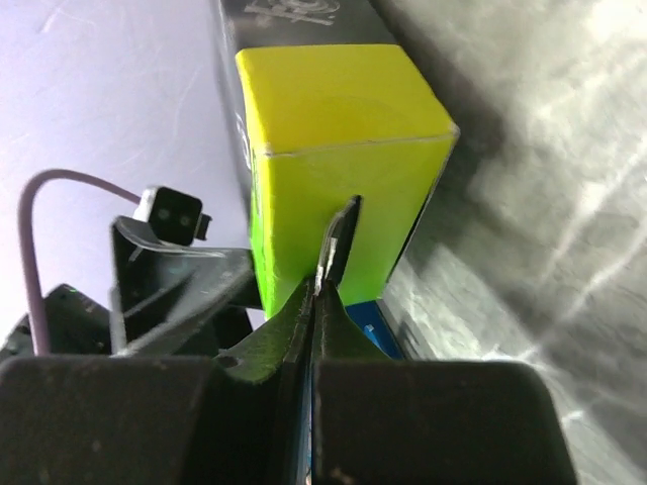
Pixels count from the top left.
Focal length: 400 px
[INFO] nearest to cam (the spot at x=608, y=299|the spot at x=90, y=82): spot at x=608, y=299
[INFO] the spot at x=204, y=142 or the spot at x=536, y=110 farther away: spot at x=204, y=142
[INFO] farther from viewpoint the spot at x=327, y=25 vs the spot at x=106, y=26: spot at x=106, y=26
[INFO] viewer distance to the spot at x=629, y=173 (inches): 3.2
[INFO] range the spot at x=90, y=82 to the spot at x=204, y=142 (inches): 4.5
